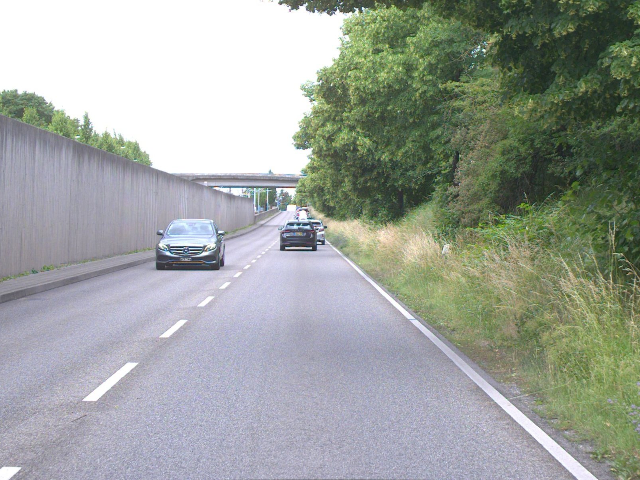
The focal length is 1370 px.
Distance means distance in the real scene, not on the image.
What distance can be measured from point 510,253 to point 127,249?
25270 mm

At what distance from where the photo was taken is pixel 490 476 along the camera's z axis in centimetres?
825

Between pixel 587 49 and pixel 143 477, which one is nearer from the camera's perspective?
pixel 143 477

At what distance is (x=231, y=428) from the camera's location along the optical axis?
32.6ft

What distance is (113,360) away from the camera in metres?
14.5

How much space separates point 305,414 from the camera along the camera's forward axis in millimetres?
10759

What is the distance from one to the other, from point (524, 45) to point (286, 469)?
9354 mm

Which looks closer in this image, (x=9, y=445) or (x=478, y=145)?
(x=9, y=445)

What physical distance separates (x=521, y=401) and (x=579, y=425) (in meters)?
1.25

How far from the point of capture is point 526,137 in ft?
91.1

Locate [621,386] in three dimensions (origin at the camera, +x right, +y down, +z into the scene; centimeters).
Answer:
(237, 114, 1077)

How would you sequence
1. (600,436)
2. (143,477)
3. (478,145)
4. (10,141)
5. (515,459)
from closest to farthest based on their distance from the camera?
(143,477)
(515,459)
(600,436)
(10,141)
(478,145)

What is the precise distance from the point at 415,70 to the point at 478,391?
22432 millimetres

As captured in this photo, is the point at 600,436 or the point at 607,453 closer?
the point at 607,453

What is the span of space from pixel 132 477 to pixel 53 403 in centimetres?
324

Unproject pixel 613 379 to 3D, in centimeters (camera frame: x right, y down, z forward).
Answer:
(231, 109, 1082)

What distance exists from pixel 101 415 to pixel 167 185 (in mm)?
46532

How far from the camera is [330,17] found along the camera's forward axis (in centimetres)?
1673

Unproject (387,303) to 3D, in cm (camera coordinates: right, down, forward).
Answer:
(121, 113, 2479)

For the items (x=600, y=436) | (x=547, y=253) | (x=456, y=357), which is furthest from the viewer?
(x=547, y=253)

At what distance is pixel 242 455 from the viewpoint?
350 inches

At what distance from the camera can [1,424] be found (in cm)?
1007

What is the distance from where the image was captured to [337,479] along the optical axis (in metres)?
8.11
